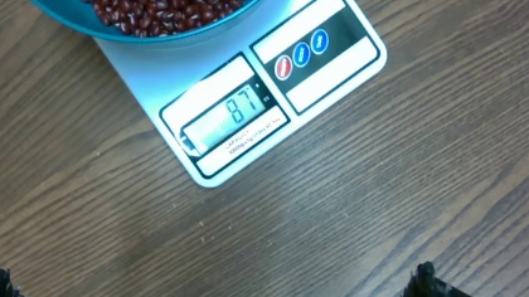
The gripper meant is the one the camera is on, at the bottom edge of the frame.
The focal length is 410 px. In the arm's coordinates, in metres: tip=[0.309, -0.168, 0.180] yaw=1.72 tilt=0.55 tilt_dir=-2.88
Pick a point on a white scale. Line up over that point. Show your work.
White scale: at (233, 84)
Spot straight below the gripper: (232, 221)
Gap right in the picture ~ 0.000 m
Gap up in the picture ~ 0.089 m
Picture right, in the arm's axes = (cos(yaw), sin(yaw)) = (cos(1.72), sin(1.72)) = (-0.149, 0.989)
Picture up, in the arm's axes = (-sin(yaw), cos(yaw)) = (-0.989, -0.149)
Move = gap right * picture right + gap up * picture up = 0.000 * (-0.149, 0.989) + 0.089 * (-0.989, -0.149) = (-0.088, -0.013) m
New position = tip + move = (0.309, -0.168) + (-0.088, -0.013) = (0.221, -0.181) m
Length of the move = sqrt((-0.088)**2 + (-0.013)**2) = 0.089 m
Lined up before the move (within 0.02 m)? 0.089 >= 0.02, so no
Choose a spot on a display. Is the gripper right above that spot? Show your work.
Display: at (242, 107)
Spot straight below the gripper: (232, 221)
Gap right in the picture ~ 0.006 m
Gap up in the picture ~ 0.075 m
Picture right, in the arm's axes = (cos(yaw), sin(yaw)) = (cos(1.72), sin(1.72)) = (-0.149, 0.989)
Picture up, in the arm's axes = (-sin(yaw), cos(yaw)) = (-0.989, -0.149)
Move = gap right * picture right + gap up * picture up = 0.006 * (-0.149, 0.989) + 0.075 * (-0.989, -0.149) = (-0.075, -0.005) m
New position = tip + move = (0.309, -0.168) + (-0.075, -0.005) = (0.234, -0.173) m
Length of the move = sqrt((-0.075)**2 + (-0.005)**2) = 0.075 m
Lined up (within 0.02 m)? 0.075 >= 0.02, so no
